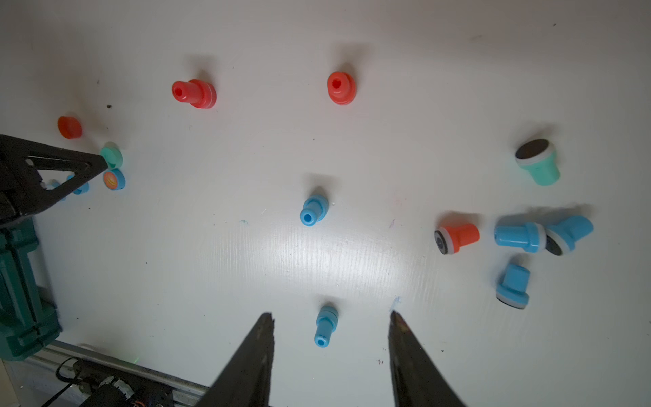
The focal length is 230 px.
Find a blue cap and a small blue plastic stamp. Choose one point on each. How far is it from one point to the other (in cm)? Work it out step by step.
Blue cap: at (512, 294), depth ≈ 22.1 cm
Small blue plastic stamp: at (315, 207), depth ≈ 23.3 cm
Gap in the image plane ≈ 20.7 cm
Depth gap = 23.3 - 22.1 = 1.2 cm
Total distance = √(gap in the image plane² + depth gap²) = √(20.7² + 1.2²) = 20.7 cm
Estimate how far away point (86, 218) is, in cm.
31.5
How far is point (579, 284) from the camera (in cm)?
22.9
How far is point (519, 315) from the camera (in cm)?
24.7
